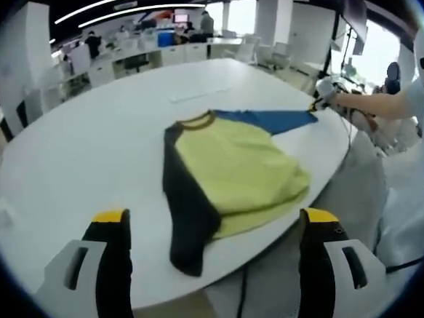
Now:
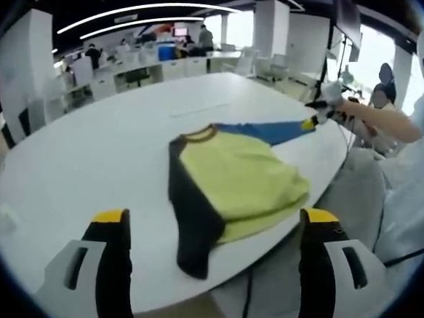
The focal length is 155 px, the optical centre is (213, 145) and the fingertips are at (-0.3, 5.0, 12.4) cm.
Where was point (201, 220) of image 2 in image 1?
[195, 214]
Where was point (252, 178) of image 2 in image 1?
[251, 169]
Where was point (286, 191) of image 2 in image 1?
[286, 184]
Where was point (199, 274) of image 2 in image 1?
[193, 271]
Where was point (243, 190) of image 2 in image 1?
[241, 181]
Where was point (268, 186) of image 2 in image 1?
[267, 178]
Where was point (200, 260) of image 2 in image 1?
[194, 257]
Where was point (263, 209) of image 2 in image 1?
[262, 203]
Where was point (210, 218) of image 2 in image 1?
[205, 212]
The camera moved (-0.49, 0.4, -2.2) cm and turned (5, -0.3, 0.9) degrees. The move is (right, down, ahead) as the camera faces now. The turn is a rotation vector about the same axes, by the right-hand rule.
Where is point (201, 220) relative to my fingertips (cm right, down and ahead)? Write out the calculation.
In image 1: (195, 214)
Lens distortion: too large to triangulate
Depth ≈ 27.1 cm
Right of the camera ≈ -2.4 cm
Down from the camera ≈ 14.6 cm
From the fingertips = (right, down, depth) - fingertips = (-2.4, 14.6, 27.1) - (-0.3, 5.0, 12.4) = (-2.1, 9.6, 14.7) cm
If I closed now, would that point be between the fingertips? no
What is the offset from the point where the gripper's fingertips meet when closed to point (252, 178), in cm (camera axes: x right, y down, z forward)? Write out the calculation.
In image 1: (251, 169)
Lens distortion: small
Without the rotation = (251, 169) rotated by (-5, 0.3, -0.9) degrees = (253, 182)
Shift in y = 182 - 178 = 4 px, too small to triangulate
Depth ≈ 37.3 cm
Right of the camera ≈ 9.8 cm
Down from the camera ≈ 8.4 cm
From the fingertips = (right, down, depth) - fingertips = (9.8, 8.4, 37.3) - (-0.3, 5.0, 12.4) = (10.1, 3.4, 24.9) cm
If I closed now, would that point be between the fingertips? no
